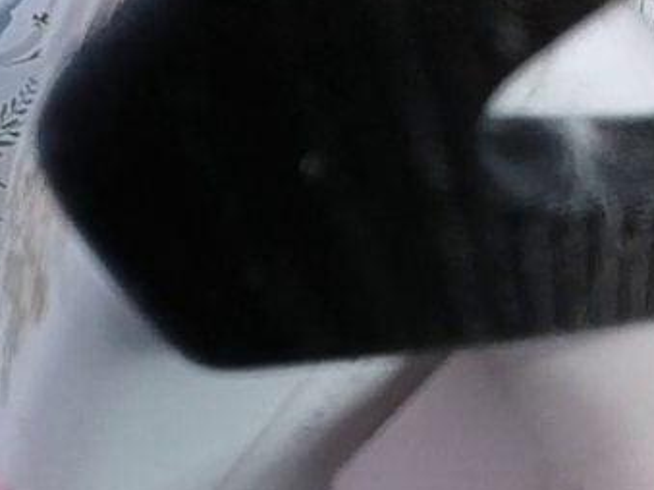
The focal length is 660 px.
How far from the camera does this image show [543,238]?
1.01 inches

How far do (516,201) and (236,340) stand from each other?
1.2 centimetres

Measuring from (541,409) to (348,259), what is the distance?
0.59 inches

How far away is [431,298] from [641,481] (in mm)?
15

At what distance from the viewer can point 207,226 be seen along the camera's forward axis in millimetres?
24

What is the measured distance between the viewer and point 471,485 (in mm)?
33

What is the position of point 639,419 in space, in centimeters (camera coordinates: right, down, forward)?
(1.6, 0.9, 3.0)

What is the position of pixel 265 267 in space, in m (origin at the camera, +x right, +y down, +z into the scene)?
(-0.002, 0.001, 0.025)

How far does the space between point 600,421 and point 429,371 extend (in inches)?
0.44

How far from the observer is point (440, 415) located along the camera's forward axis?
37mm

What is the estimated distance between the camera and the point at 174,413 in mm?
37

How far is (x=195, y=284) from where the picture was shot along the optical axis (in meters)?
0.024

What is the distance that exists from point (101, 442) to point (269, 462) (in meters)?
0.011

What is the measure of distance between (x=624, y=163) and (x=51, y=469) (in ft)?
0.129

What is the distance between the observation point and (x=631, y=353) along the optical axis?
3.1cm

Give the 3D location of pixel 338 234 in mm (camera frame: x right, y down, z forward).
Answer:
(0, 0, 24)

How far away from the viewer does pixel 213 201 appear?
2.4 cm

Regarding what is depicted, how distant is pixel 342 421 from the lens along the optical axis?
0.131 feet
